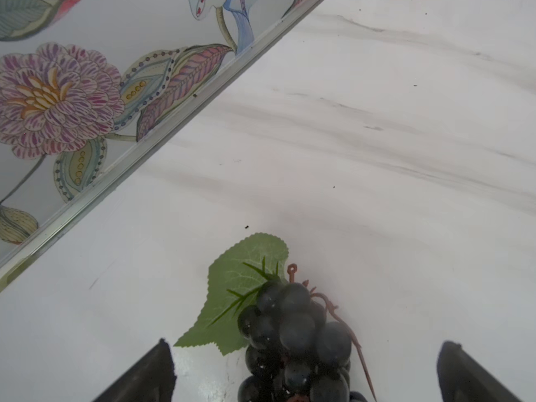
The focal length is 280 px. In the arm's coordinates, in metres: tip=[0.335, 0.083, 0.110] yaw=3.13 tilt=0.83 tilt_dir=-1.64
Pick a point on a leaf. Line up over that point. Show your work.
Leaf: at (4, 11)
Where the gripper would land: (302, 346)
Offset right in the image: about -0.174 m
Offset up in the image: about 0.168 m
Image right, in the arm's axes = (cos(yaw), sin(yaw)) = (cos(3.13), sin(3.13)) = (-1.000, 0.012)
Image up, in the arm's axes = (-sin(yaw), cos(yaw)) = (-0.012, -1.000)
Move = offset right * image right + offset up * image up = -0.174 * (-1.000, 0.012) + 0.168 * (-0.012, -1.000) = (0.172, -0.170) m
Goal = tip + move = (0.335, 0.083) + (0.172, -0.170) = (0.507, -0.087) m
Distance to move = sqrt(0.172^2 + (-0.170)^2) = 0.242 m
Lined up before moving (within 0.02 m)? 0.242 >= 0.02, so no
